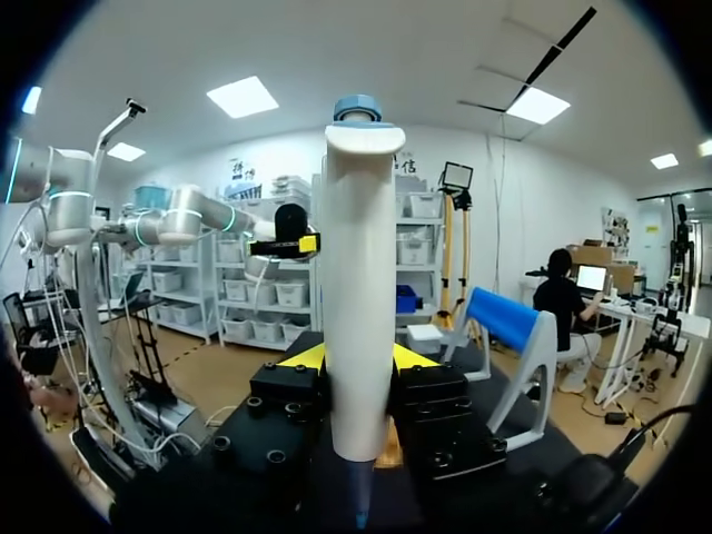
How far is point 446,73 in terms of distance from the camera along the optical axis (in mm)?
1468

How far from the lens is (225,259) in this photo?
2211 millimetres

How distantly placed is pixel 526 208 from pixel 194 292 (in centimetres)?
455.7

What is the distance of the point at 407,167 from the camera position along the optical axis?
2531 millimetres

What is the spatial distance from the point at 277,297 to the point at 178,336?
64.54 inches

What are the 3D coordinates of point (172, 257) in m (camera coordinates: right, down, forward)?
(-2.541, -0.030, 2.434)

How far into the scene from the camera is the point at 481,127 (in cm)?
231.8

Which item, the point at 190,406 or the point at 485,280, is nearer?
the point at 190,406

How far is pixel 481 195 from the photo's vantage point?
2480mm

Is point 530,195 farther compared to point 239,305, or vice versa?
point 530,195

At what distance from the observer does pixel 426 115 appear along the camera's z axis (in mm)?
2238

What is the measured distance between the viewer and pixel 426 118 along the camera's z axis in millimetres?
2321

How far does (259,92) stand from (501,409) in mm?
2612

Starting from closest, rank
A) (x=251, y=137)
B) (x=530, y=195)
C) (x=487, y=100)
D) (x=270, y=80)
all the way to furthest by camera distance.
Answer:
(x=270, y=80) < (x=487, y=100) < (x=530, y=195) < (x=251, y=137)

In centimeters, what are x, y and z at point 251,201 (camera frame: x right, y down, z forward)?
(-110.0, -58.6, 215.0)

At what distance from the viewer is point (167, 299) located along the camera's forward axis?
8.508ft

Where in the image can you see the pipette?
[358,279]

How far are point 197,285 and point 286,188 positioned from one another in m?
2.022
